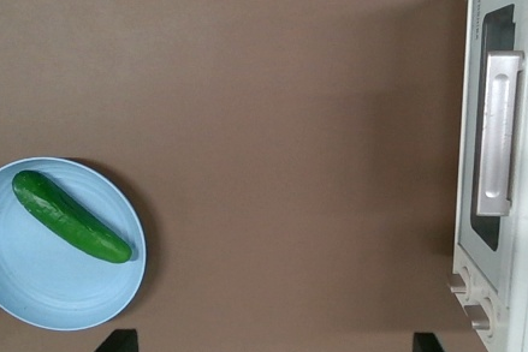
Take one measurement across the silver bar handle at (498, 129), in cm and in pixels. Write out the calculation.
Actual size ≈ 13.2 cm
Opposite edges: (491, 215), (505, 52)
Apparent size = √((505 − 491)² + (215 − 52)²) = 164 px
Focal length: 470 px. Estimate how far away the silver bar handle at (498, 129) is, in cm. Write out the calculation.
Depth = focal length × actual size / apparent size = 470 × 13.2 / 164 = 37.8 cm
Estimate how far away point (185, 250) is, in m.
0.595
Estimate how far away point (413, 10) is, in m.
0.535
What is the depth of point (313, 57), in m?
0.546
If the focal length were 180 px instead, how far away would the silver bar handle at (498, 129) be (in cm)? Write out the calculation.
Depth = focal length × actual size / apparent size = 180 × 13.2 / 164 = 14.5 cm
